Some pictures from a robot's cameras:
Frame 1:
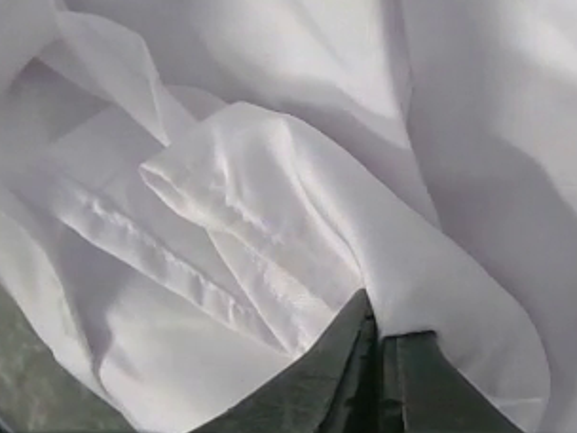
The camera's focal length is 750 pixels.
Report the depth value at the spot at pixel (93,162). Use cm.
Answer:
20.7 cm.
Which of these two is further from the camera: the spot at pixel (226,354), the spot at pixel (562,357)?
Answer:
The spot at pixel (226,354).
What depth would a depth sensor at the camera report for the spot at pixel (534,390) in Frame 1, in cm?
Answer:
15.4 cm.
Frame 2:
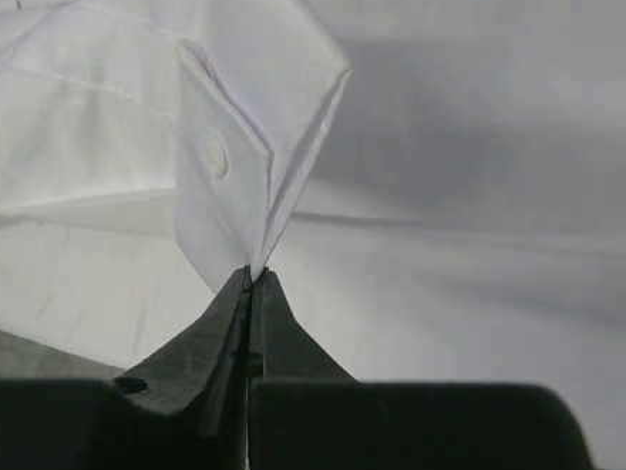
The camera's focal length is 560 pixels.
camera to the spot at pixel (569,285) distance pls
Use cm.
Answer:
23.1 cm.
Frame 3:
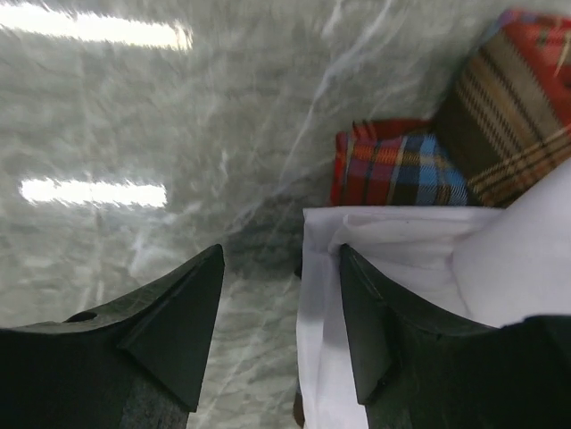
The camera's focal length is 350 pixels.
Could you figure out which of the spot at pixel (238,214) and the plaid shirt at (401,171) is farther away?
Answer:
The spot at pixel (238,214).
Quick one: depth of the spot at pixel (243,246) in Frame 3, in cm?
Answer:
16.1 cm.
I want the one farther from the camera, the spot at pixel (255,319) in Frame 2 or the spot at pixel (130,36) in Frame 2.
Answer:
The spot at pixel (130,36) in Frame 2.
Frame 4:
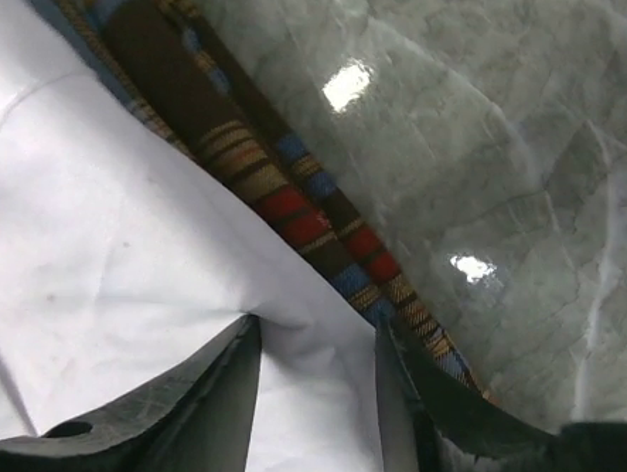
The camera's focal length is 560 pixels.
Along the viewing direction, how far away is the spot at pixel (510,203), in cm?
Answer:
15.8 cm.
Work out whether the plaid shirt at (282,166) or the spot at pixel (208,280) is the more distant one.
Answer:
The plaid shirt at (282,166).
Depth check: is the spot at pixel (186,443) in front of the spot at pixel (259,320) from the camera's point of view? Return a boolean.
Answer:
True
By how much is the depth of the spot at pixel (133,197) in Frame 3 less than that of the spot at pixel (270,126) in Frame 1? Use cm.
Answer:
2.7 cm.
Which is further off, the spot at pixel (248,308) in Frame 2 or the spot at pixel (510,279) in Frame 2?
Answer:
The spot at pixel (510,279) in Frame 2.
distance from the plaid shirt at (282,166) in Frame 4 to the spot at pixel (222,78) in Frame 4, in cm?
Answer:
3.0 cm.
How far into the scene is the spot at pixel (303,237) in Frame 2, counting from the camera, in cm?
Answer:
25.0 cm.
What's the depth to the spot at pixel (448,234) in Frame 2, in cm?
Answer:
23.9 cm.
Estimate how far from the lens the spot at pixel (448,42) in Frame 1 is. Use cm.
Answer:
16.2 cm.
